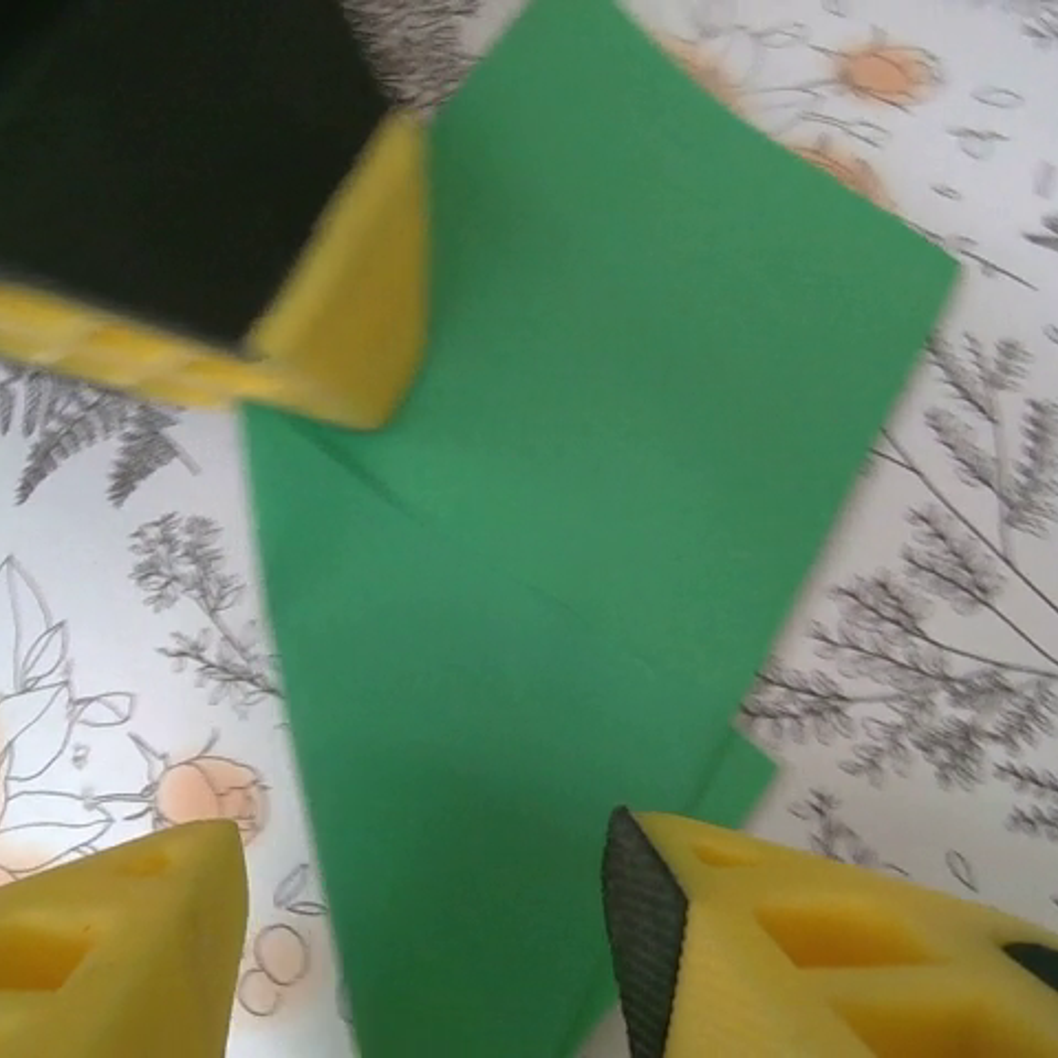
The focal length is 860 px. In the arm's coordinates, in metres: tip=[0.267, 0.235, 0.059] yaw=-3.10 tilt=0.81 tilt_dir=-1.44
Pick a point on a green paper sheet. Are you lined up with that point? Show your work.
Green paper sheet: pixel (534, 583)
Going straight down, the gripper lands at: (457, 857)
Error right in the picture ≈ 0.015 m
Error up in the picture ≈ 0.042 m
Picture right, in the arm's axes = (cos(yaw), sin(yaw)) = (cos(-3.10), sin(-3.10)) = (-0.999, -0.042)
Picture up, in the arm's axes = (-sin(yaw), cos(yaw)) = (0.042, -0.999)
Move = error right × picture right + error up × picture up = 0.015 × (-0.999, -0.042) + 0.042 × (0.042, -0.999) = (-0.013, -0.043) m
Goal = tip + move = (0.267, 0.235) + (-0.013, -0.043) = (0.254, 0.192) m
Distance to move = √((-0.013)² + (-0.043)²) = 0.045 m
Lined up (within 0.02 m)? 0.045 ≥ 0.02, so no
